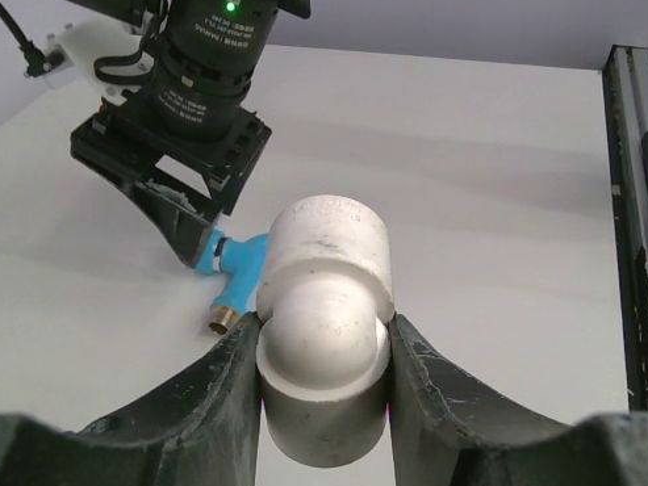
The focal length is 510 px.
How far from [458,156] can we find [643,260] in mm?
198

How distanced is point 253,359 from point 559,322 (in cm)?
32.2

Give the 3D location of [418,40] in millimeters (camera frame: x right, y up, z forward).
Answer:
(134, 287, 732)

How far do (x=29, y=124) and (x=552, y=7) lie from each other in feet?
2.21

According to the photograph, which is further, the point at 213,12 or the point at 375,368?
the point at 213,12

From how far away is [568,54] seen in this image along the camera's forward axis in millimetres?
690

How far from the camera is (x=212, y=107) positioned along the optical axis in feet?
1.00

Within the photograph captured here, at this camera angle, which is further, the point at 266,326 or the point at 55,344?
the point at 55,344

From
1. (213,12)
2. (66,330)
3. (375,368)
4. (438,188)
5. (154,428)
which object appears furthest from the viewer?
(438,188)

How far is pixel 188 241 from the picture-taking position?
369 millimetres

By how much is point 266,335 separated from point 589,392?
0.29 m

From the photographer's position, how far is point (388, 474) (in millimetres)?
304

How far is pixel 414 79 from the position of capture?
0.65 metres

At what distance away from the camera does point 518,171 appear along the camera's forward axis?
0.50 meters

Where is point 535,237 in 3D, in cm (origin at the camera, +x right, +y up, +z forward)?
(18.3, 0.5, 43.9)

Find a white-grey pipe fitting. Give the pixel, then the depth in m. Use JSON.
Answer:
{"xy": [326, 290], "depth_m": 0.119}

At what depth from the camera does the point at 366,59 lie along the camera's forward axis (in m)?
0.70

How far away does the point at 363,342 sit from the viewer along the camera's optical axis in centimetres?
11.5
